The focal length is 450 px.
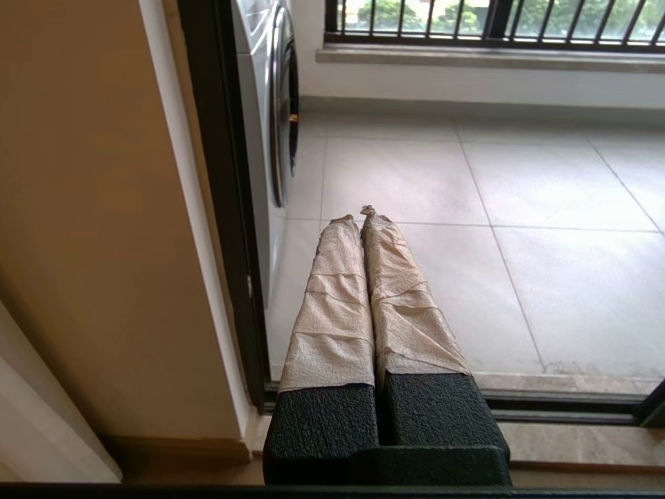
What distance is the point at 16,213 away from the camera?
0.498 m

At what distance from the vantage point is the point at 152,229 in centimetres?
51.1

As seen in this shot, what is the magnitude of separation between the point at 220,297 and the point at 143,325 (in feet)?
0.373

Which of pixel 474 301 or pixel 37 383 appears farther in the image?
pixel 474 301

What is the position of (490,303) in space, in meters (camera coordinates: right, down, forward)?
(0.433, 0.147, 1.265)

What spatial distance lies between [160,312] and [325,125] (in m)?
1.531

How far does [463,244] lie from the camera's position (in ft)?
4.721

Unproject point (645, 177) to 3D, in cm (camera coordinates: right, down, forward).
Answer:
(117.1, -26.9, 172.7)

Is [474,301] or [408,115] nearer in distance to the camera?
[474,301]

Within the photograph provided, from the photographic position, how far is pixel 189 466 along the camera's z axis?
924 mm

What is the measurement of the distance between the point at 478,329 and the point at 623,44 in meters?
1.581

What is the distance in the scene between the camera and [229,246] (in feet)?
2.079

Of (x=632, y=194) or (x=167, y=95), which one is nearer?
(x=167, y=95)

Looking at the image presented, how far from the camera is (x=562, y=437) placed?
998 millimetres

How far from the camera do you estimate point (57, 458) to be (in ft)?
2.213

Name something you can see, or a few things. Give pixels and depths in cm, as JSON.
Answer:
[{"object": "track", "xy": [568, 403], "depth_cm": 101.4}]

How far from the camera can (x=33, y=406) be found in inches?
24.18

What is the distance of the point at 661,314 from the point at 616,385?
327 millimetres
